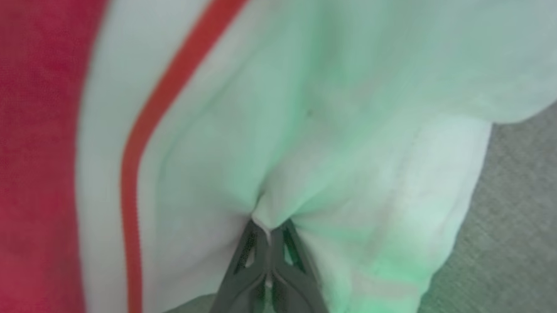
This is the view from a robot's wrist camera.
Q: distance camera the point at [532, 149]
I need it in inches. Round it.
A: 4 in
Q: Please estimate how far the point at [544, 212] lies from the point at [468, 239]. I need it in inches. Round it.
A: 1 in
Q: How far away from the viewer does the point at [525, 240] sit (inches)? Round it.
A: 4 in
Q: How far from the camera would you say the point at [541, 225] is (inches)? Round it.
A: 4 in
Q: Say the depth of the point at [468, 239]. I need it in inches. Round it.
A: 4 in
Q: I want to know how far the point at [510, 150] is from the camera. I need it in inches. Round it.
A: 4 in
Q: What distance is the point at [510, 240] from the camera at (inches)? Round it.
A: 4 in
